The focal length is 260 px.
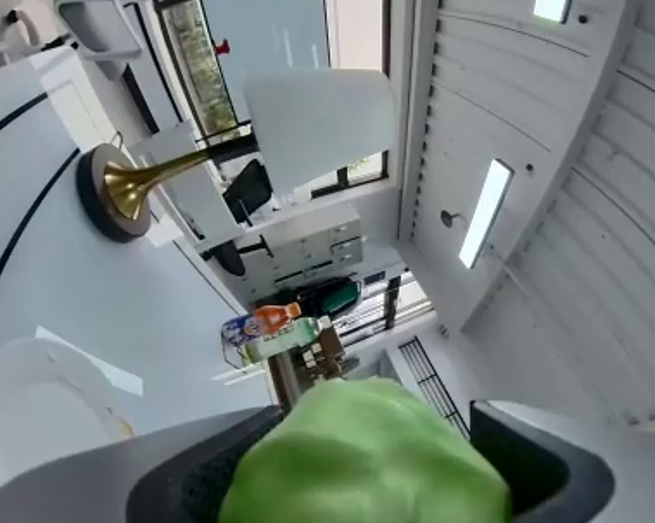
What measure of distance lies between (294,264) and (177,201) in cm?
285.5

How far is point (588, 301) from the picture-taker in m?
1.42

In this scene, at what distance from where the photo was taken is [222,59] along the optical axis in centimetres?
209.9

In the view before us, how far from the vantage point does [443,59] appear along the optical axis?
2.30 meters

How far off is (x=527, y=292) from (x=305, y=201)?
2591 millimetres

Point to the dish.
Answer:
[26, 420]

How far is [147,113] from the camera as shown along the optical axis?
6.495 feet

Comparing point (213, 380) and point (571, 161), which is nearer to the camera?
point (213, 380)

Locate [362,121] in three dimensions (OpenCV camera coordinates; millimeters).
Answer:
(36, -164, 288)

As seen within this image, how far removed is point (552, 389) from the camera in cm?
191.9

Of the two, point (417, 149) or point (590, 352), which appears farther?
point (417, 149)

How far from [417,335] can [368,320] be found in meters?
0.97

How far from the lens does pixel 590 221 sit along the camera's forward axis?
1299 mm

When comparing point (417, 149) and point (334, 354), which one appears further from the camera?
point (334, 354)

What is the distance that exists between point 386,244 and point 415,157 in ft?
5.38

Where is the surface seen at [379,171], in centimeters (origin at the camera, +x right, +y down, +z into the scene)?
(71.8, -130.4, 364.9)

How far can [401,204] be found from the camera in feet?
12.66

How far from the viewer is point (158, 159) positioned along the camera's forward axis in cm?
57.9
